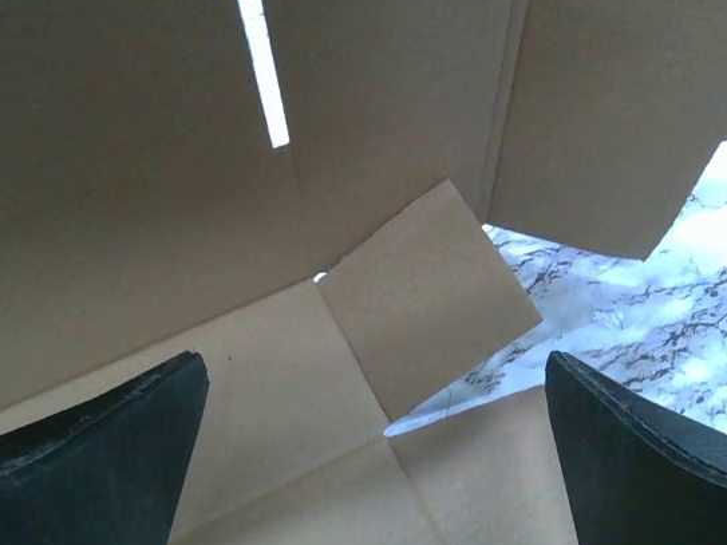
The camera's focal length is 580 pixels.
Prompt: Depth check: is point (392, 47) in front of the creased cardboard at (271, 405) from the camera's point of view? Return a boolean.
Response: True

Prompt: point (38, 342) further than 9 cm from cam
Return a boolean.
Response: True

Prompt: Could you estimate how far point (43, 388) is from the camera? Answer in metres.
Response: Roughly 0.186 m.

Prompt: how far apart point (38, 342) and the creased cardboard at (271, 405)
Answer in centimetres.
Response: 6.8 cm or so.

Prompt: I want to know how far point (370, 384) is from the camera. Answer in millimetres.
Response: About 186 mm from the camera.

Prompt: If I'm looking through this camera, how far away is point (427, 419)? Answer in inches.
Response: 7.1 in.

